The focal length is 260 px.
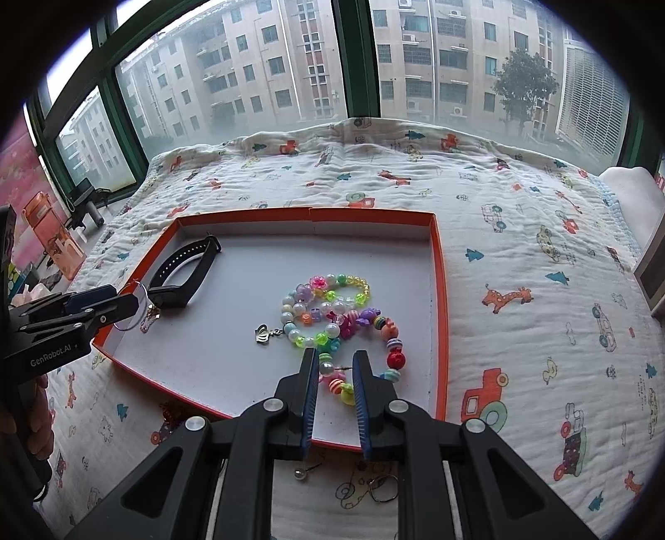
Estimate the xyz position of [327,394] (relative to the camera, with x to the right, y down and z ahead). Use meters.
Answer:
(-0.004, 0.068, 0.151)

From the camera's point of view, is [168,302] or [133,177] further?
[133,177]

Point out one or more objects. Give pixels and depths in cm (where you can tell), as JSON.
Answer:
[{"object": "orange-rimmed tray", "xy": [442, 291], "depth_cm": 16.2}, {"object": "black wristband", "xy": [183, 270], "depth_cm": 24.9}, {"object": "small ring", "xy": [385, 488]}, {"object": "thin silver bangle", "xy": [145, 307]}, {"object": "pearl pin", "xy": [304, 472], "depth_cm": 12.1}, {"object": "crown charm", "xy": [263, 333], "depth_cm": 18.5}]

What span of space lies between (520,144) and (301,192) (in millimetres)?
421

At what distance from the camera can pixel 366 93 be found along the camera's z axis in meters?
0.320

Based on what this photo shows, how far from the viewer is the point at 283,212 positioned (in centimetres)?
24.5

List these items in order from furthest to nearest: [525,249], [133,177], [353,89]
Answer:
[133,177], [353,89], [525,249]

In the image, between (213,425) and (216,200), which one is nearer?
(213,425)

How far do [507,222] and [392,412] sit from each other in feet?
0.860

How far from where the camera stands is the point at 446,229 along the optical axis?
0.773 feet

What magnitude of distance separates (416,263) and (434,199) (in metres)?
0.110

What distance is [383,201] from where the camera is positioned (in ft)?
0.898

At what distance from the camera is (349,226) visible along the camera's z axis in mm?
238

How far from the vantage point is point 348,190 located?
0.299 m

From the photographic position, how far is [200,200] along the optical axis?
1.138 feet

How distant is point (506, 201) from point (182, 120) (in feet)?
2.145

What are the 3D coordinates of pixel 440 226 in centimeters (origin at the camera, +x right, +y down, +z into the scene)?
(10.9, -6.3, 24.1)

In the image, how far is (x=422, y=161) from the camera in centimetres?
32.4
